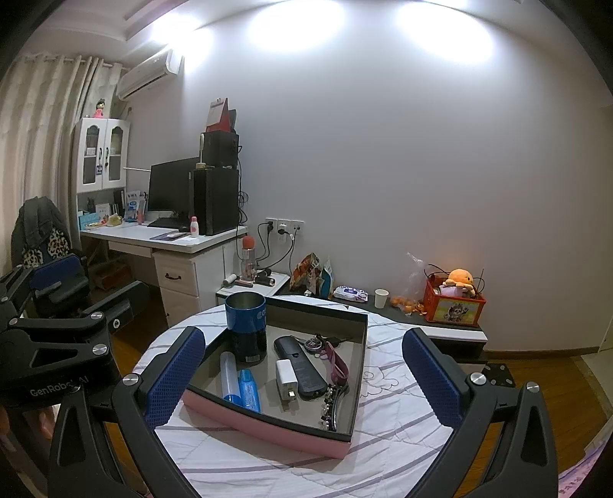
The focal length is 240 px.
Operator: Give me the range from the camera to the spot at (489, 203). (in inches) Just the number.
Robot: 39.4
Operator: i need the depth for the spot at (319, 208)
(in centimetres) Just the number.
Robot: 130.6
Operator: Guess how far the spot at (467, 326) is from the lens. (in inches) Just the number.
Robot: 39.9
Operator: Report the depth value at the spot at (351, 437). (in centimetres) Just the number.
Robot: 19.4
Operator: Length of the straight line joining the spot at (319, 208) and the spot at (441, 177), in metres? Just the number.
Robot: 0.719
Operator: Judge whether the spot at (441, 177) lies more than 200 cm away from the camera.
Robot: No
